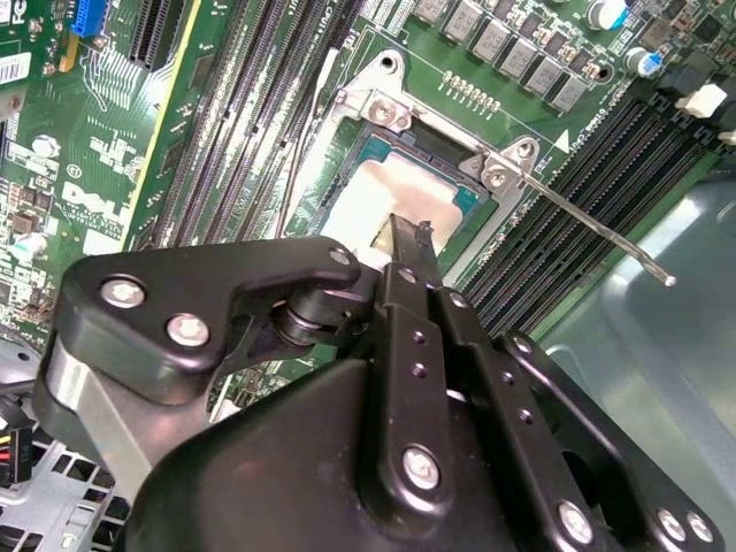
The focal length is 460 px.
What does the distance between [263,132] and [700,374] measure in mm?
160

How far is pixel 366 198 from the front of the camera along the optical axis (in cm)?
16.1

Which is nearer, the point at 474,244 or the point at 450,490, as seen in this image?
the point at 450,490

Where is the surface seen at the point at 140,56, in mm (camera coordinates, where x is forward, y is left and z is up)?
(136, 68, 65)

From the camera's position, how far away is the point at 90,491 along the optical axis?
23.8cm

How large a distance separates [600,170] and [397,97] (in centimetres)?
7.8

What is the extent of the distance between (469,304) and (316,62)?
0.294 feet

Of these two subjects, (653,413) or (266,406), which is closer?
(266,406)

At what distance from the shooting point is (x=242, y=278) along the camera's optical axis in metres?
0.09

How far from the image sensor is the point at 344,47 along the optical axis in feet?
0.47

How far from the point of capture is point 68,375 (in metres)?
0.07

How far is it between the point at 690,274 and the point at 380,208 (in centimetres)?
11.1

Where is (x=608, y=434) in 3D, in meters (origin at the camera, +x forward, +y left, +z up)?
(0.097, -0.052, -0.035)

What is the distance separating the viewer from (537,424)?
0.08 m

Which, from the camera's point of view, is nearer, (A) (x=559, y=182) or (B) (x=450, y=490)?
(B) (x=450, y=490)

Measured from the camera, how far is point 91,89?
150 mm

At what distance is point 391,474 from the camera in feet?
0.19
